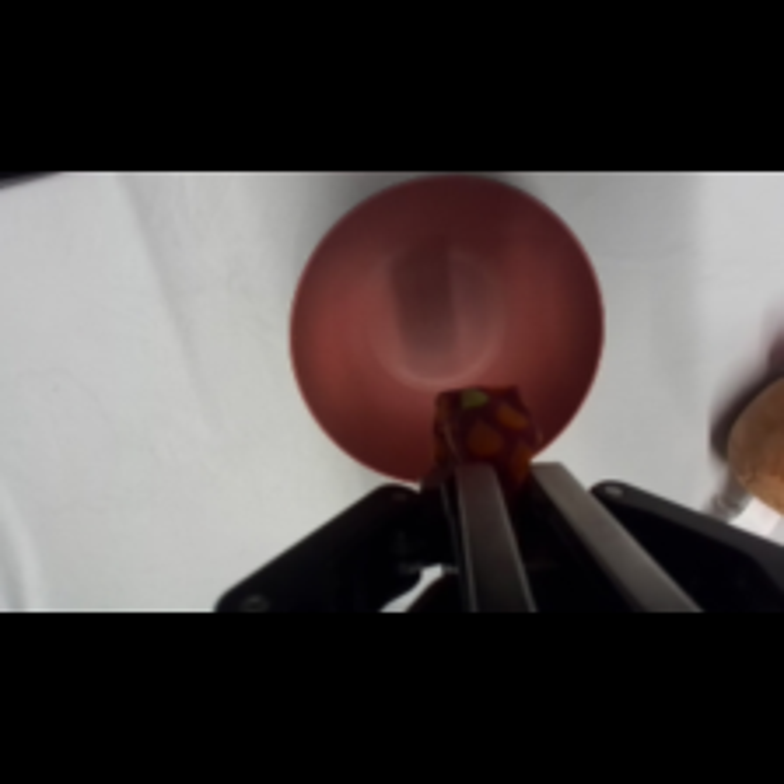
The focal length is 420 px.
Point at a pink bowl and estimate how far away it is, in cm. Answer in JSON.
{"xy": [425, 288], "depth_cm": 28.0}
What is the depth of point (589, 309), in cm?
23.1
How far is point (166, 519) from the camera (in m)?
0.341
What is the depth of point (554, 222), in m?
0.213
